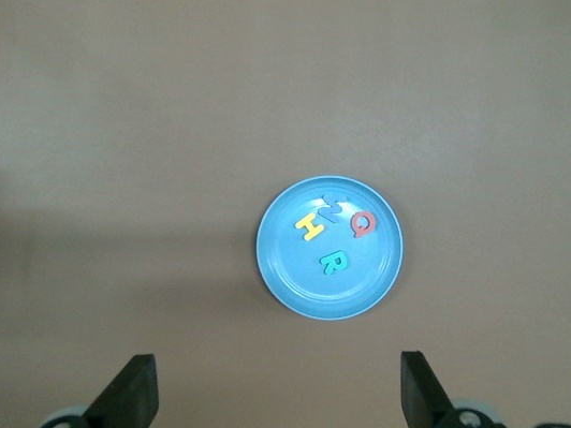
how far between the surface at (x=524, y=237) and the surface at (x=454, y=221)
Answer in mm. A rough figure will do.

101

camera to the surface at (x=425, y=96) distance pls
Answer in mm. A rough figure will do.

560

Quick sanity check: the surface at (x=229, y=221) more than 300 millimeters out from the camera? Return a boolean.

true

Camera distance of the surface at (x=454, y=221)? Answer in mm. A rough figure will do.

570

